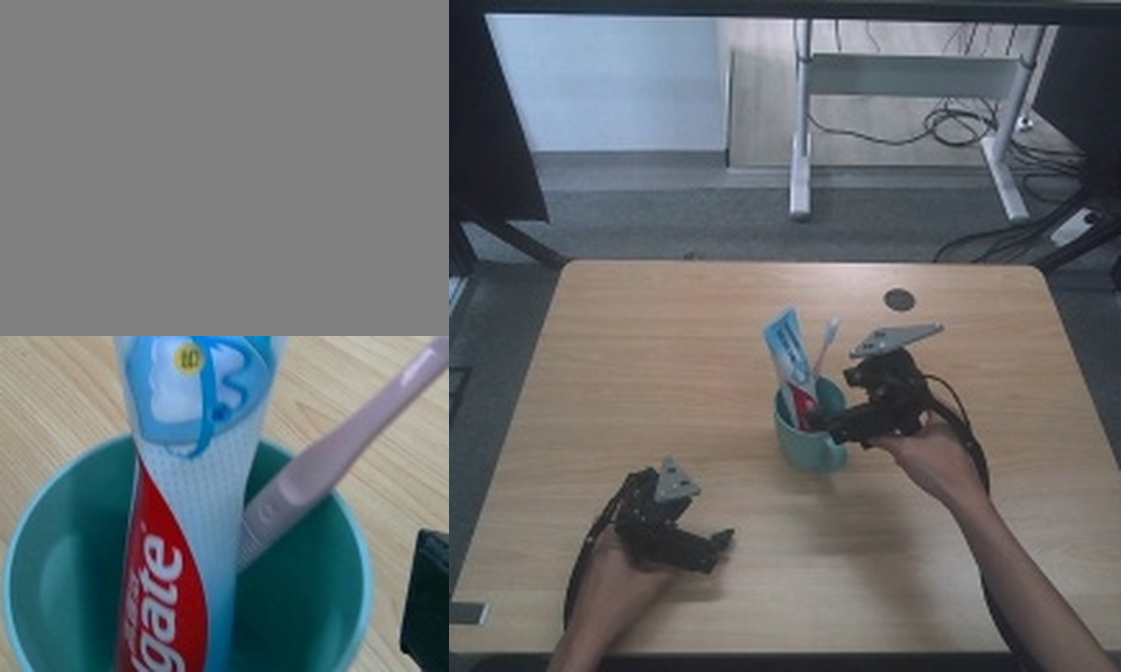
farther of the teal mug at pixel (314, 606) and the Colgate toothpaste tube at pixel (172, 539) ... The teal mug.
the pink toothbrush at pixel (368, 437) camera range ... 128 millimeters.
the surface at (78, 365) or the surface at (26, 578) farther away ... The surface at (78, 365).
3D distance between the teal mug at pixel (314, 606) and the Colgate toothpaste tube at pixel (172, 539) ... 59 millimeters.
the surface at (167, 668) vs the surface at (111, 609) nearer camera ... The surface at (167, 668).
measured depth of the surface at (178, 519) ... 121 millimeters.
